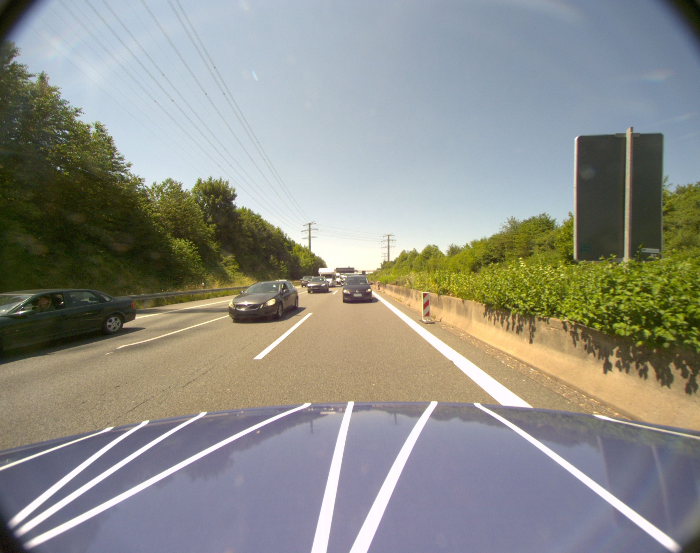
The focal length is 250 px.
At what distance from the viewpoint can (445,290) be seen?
8101 millimetres

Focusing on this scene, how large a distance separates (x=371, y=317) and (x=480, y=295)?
15.1 feet

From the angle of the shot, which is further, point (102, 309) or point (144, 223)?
point (144, 223)

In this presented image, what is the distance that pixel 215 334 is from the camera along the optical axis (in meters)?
7.53

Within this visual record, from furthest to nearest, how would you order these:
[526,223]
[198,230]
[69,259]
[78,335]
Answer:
[526,223] > [198,230] > [69,259] > [78,335]

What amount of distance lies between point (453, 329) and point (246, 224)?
160 feet

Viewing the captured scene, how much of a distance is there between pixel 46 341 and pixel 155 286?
53.6 feet

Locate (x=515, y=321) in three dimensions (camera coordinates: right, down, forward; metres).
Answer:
(2.70, 0.70, 4.03)

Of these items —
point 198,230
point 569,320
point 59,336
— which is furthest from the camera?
point 198,230

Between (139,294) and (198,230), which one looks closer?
(139,294)

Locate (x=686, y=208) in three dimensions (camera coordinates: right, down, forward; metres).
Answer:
(29.71, -6.31, 21.77)

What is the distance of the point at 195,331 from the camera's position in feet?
26.1

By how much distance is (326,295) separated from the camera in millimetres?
22012

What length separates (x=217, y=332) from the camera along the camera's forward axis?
7.83 meters

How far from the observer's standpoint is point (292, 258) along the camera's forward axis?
225 feet

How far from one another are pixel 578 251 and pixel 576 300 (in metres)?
1.07

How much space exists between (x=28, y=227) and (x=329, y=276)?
2980cm

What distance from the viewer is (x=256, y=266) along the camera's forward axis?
47.3 meters

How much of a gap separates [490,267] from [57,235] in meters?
56.0

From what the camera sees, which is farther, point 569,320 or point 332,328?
point 332,328

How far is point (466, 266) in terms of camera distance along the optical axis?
5797 cm

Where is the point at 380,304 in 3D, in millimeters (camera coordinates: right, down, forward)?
(1621, 1425, 13697)

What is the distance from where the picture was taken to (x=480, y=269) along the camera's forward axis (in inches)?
2069
